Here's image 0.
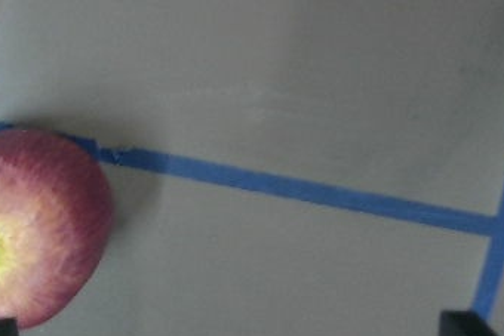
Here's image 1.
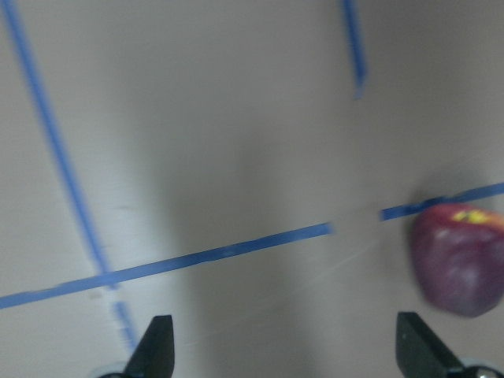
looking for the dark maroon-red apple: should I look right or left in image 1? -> right
